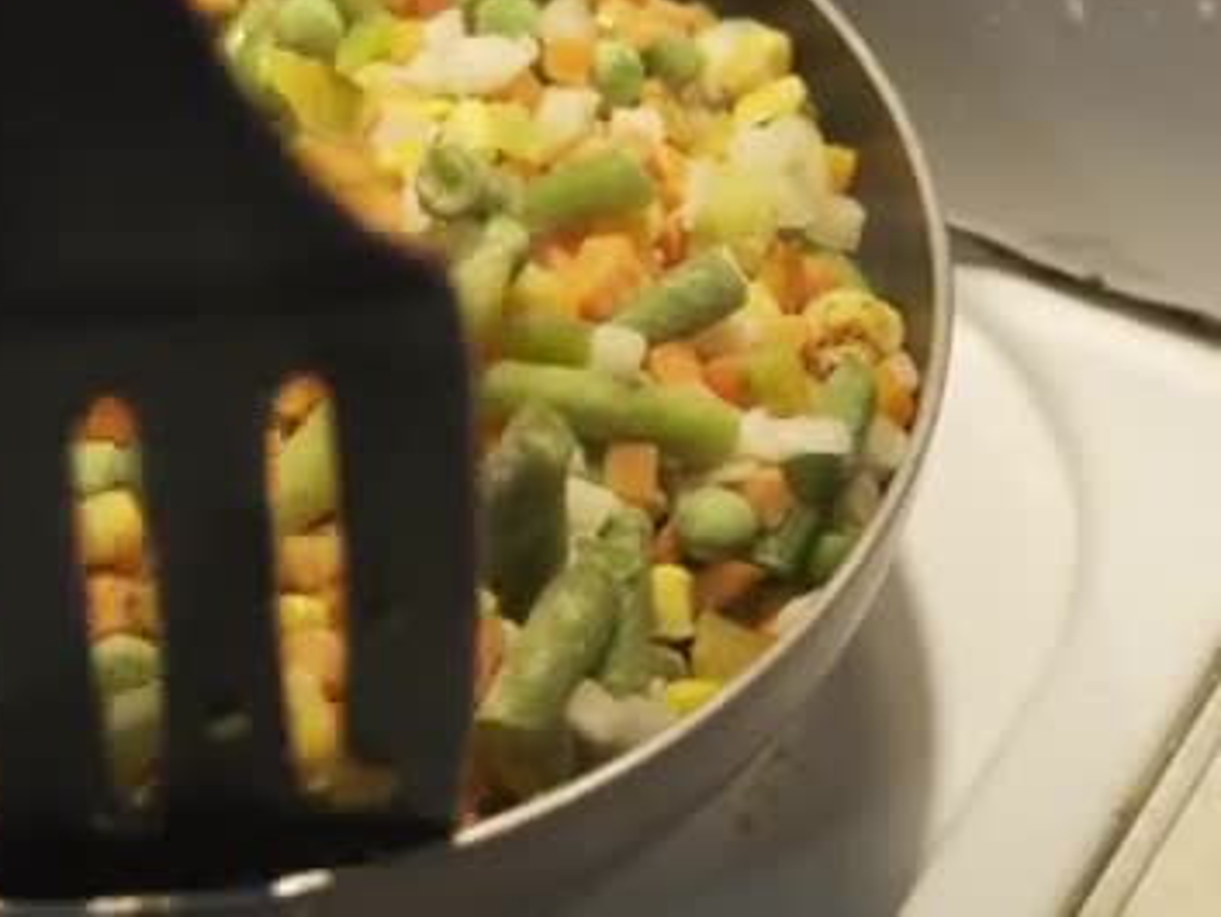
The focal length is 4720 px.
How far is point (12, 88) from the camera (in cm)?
53.1
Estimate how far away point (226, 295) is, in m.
0.541
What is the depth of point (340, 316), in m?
0.540
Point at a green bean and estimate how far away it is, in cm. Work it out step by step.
Pixel: (620, 410)
Edge pixels: (485, 378), (738, 437)
Size in the image = √((738 - 485)² + (437 - 378)²) = 260 px
Physical size ≈ 3.7 cm
Depth = focal length · physical size / size in the image = 4720 · 3.7 / 260 = 67.2 cm
